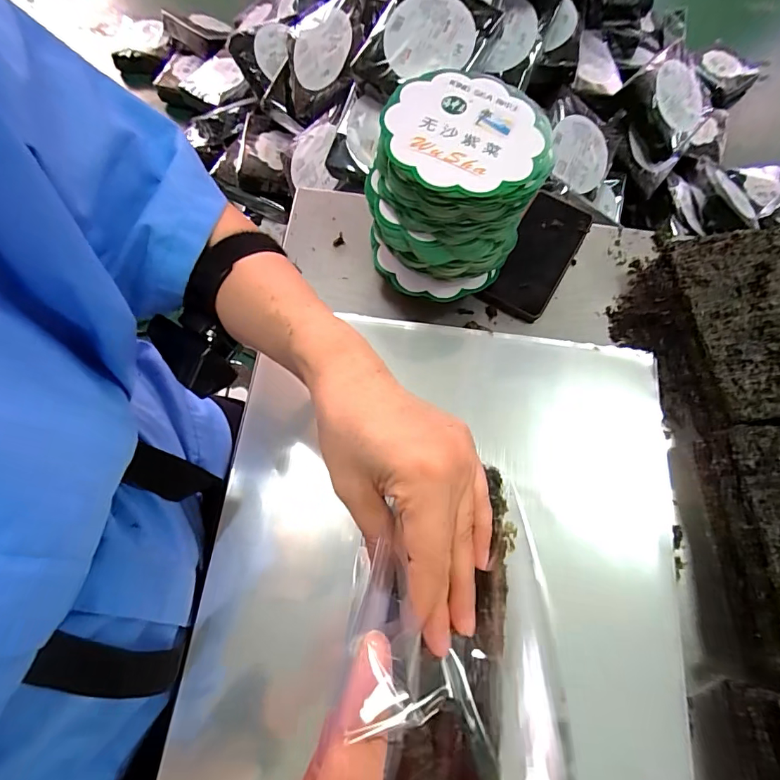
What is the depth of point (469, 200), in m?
0.366
